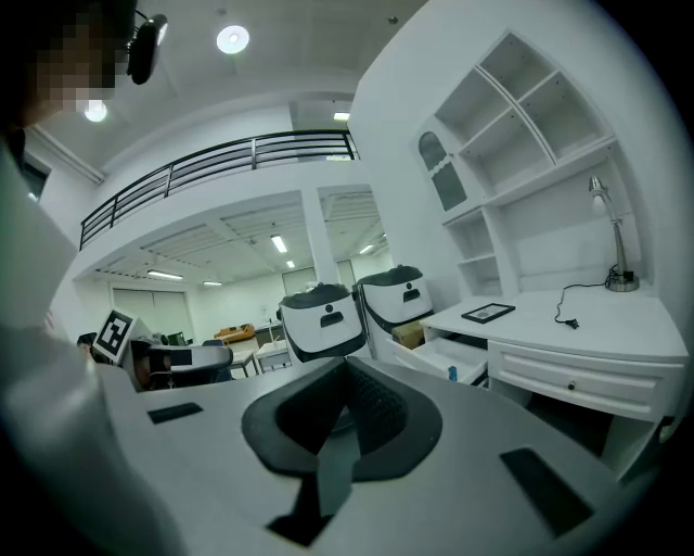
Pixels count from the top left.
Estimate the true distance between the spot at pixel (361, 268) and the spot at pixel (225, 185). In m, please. 4.00
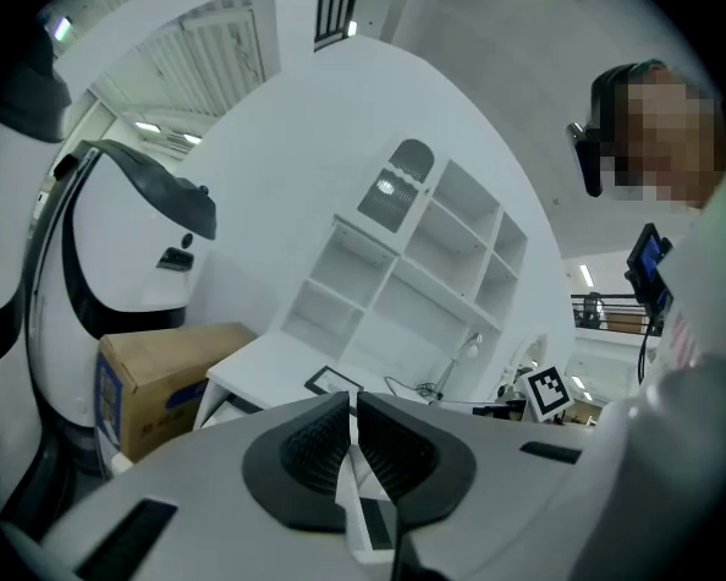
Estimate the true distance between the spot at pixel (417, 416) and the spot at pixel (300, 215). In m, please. 0.98
